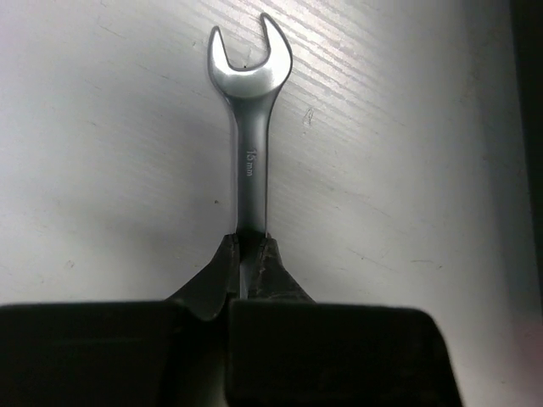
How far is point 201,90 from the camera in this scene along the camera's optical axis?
0.126m

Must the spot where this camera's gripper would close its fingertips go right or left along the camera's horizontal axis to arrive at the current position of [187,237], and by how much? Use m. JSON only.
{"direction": "left", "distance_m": 0.029}

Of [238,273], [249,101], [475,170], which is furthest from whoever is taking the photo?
[475,170]

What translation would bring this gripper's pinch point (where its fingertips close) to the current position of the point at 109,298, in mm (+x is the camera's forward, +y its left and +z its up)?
(8, 68, -27)

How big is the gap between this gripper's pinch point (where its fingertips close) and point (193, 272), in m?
0.032

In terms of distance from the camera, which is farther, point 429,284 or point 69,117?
point 429,284

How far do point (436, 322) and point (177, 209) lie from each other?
123mm

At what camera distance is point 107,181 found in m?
0.137

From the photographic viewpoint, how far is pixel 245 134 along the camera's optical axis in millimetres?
129

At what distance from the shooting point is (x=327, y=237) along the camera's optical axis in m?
0.151

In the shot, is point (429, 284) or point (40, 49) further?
point (429, 284)

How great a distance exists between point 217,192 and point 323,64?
0.214 feet

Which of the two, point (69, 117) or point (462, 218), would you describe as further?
point (462, 218)

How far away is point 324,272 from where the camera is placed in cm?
15.8

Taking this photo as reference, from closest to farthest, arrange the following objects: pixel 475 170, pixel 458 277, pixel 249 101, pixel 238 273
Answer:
pixel 238 273, pixel 249 101, pixel 475 170, pixel 458 277

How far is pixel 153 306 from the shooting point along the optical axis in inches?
1.54

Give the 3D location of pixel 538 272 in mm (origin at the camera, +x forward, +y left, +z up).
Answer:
(161, -134, -32)

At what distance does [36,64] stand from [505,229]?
0.209 metres

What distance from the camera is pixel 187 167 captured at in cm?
13.6

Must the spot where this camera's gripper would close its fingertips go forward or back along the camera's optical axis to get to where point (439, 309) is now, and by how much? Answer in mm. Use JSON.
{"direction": "forward", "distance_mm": 20}

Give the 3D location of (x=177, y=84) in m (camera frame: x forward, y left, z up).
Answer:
(0.124, 0.033, 0.046)

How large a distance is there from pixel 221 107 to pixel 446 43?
3.48 inches

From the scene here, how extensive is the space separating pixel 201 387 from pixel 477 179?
0.468 feet

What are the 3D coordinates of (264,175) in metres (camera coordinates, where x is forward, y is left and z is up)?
(0.136, 0.000, 0.013)

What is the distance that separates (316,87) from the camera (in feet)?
0.419

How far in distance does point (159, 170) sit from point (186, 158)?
0.012 meters

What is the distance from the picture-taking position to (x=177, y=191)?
0.458 feet
